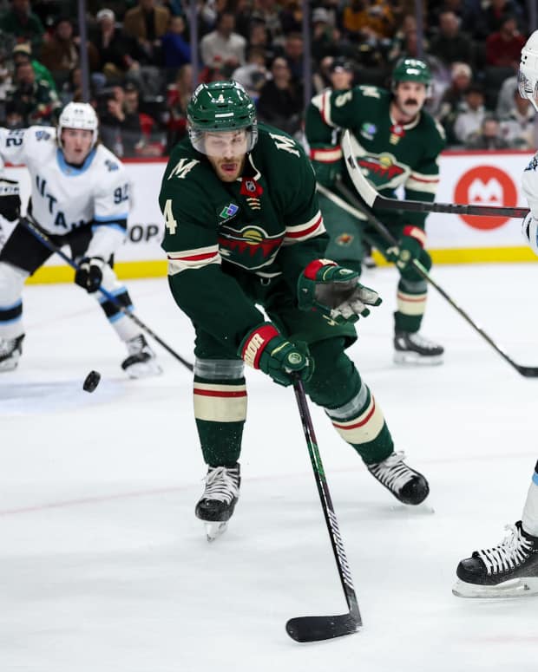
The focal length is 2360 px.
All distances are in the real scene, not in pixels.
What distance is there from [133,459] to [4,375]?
2.63 meters

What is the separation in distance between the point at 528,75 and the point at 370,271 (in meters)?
10.5

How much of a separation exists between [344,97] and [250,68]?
6366 millimetres

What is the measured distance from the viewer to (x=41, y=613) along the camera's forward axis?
446cm

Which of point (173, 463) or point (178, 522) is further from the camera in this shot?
point (173, 463)

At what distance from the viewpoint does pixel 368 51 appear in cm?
1719

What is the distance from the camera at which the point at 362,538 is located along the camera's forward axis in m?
5.28

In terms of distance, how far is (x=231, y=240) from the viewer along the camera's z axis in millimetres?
5215

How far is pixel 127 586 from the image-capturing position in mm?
4766

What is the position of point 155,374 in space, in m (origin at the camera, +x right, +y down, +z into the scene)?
(-0.44, 0.15, 9.27)

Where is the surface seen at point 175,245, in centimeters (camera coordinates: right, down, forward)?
(-19, -19, 494)

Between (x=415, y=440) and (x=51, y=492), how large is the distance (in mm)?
1342

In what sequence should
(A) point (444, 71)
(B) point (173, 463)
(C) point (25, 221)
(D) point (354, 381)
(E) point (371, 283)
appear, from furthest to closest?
(A) point (444, 71) → (E) point (371, 283) → (C) point (25, 221) → (B) point (173, 463) → (D) point (354, 381)

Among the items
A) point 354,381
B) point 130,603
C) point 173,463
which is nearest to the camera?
point 130,603

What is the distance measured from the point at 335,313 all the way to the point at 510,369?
4.17 metres

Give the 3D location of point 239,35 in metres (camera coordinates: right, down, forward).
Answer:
(-0.20, -2.03, 15.95)

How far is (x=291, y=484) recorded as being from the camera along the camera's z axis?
6.25 metres

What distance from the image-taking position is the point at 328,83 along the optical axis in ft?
51.7

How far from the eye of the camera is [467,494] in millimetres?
5895

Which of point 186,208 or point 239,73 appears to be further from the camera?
point 239,73

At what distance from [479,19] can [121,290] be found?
30.1 feet

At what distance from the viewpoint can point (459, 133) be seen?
16.0 metres
